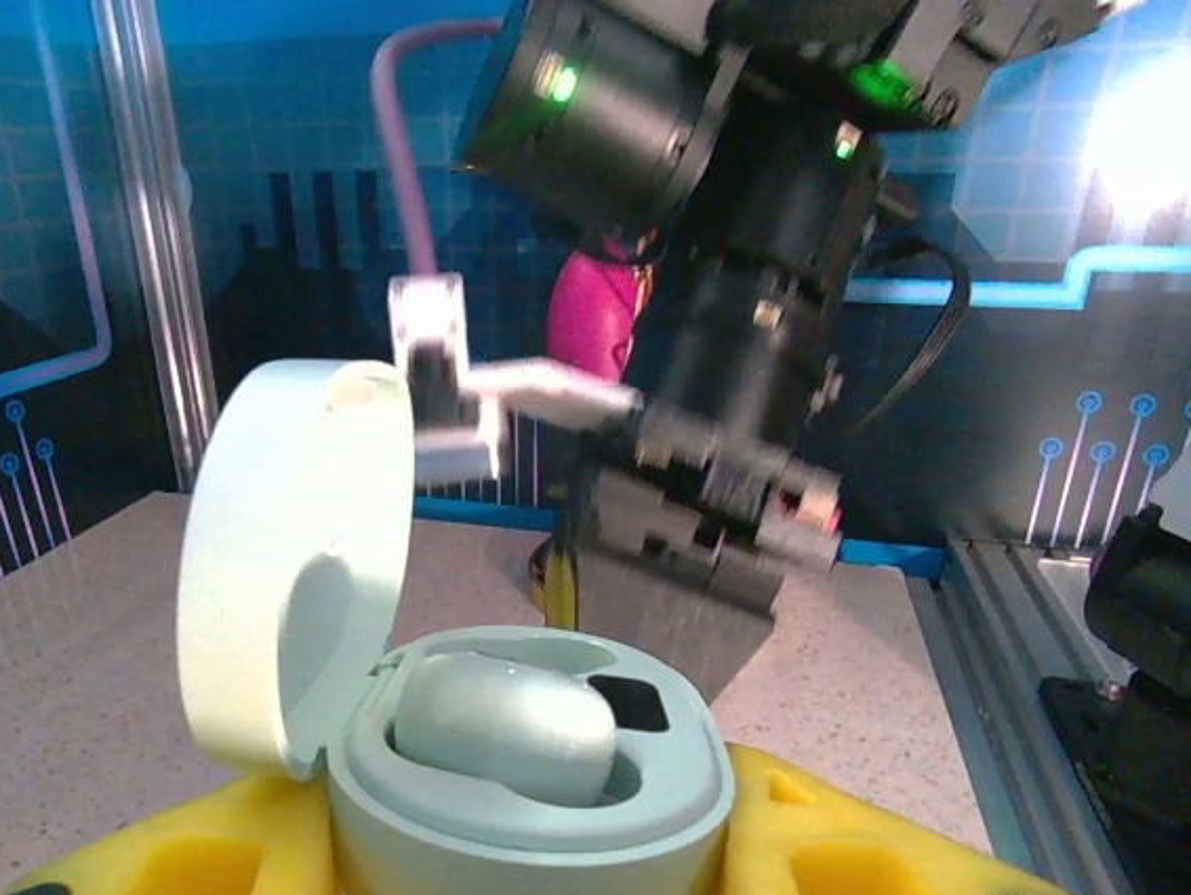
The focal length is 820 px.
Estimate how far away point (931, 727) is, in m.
0.47
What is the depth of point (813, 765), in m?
0.44
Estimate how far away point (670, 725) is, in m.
0.08
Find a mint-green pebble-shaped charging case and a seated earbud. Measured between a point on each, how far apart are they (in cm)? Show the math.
Mint-green pebble-shaped charging case: at (518, 845), depth: about 6.3 cm
Seated earbud: at (499, 727), depth: about 7.2 cm
Offset in the image plane: about 0.7 cm
Depth offset = 7.2 - 6.3 = 0.9 cm
Total distance = sqrt(offset in the image plane^2 + depth offset^2) = sqrt(0.7^2 + 0.9^2) = 1.1 cm
